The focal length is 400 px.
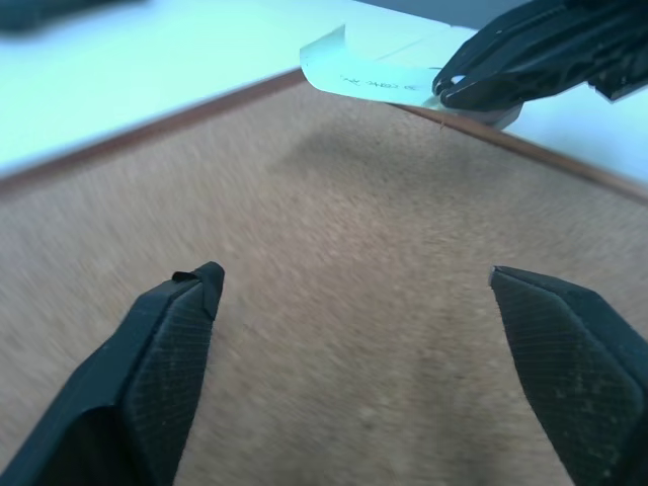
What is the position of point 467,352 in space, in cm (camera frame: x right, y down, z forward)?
(4.9, 3.7, 13.7)

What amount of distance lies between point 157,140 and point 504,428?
21.9cm

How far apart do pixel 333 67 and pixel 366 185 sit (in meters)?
0.06

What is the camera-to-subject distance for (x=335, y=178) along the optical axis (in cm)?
21.1

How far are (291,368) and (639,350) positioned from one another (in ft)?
0.30

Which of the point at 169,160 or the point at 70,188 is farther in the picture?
the point at 169,160

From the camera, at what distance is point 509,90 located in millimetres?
149

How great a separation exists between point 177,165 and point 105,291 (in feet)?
0.29

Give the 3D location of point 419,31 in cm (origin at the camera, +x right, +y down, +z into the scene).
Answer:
(11.9, -26.8, 49.5)

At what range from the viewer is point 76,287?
5.70 inches

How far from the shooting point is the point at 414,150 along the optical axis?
24.0cm

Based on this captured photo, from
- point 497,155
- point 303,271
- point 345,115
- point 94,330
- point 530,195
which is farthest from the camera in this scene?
point 345,115

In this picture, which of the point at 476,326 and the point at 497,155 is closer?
the point at 476,326

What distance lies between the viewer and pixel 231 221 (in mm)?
179

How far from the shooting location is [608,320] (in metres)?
0.07

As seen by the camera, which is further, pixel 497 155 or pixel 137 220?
pixel 497 155

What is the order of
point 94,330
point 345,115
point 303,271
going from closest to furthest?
point 94,330 < point 303,271 < point 345,115

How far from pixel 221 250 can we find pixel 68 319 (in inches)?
2.32

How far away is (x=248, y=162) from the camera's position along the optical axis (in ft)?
0.71

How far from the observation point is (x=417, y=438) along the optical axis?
11.4 cm

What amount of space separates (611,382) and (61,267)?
172 mm

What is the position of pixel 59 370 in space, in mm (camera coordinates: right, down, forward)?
(-82, 39, 121)

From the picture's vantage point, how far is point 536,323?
0.270ft
